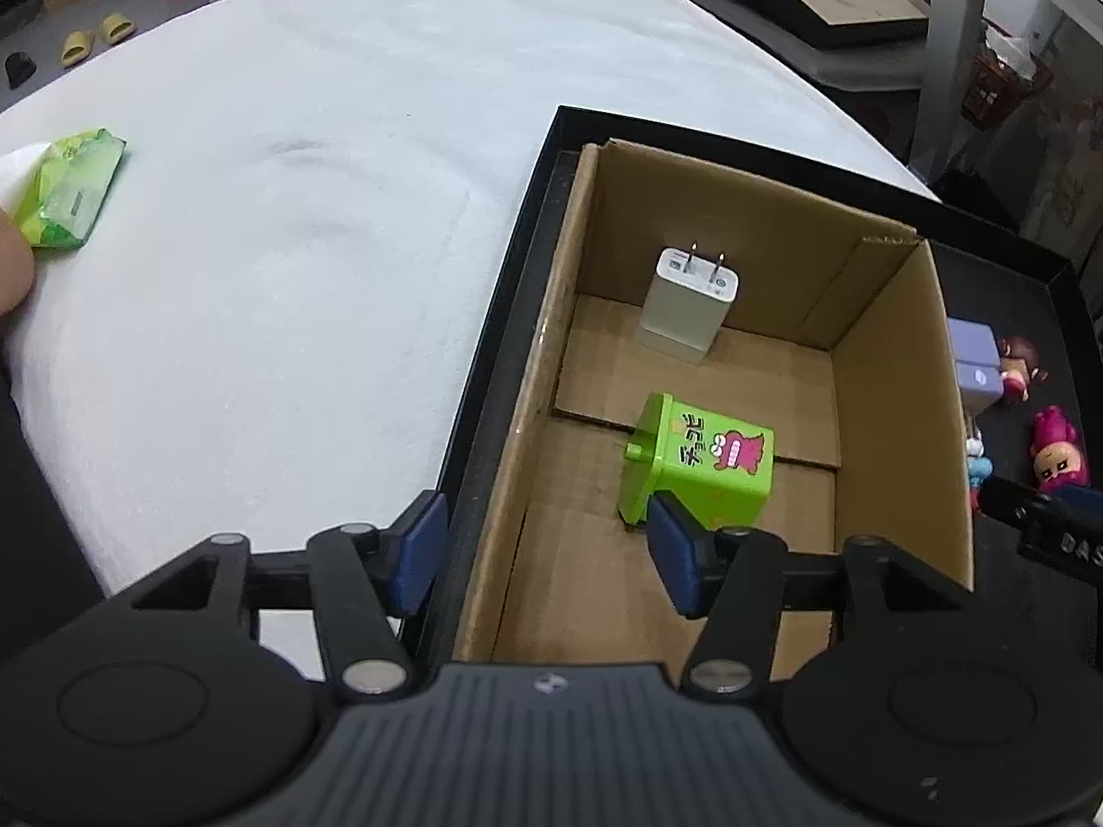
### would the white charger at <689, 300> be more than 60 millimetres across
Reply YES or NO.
NO.

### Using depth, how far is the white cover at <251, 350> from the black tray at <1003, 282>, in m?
0.50

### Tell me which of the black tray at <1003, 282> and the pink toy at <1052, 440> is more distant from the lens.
black tray

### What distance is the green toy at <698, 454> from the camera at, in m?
0.21

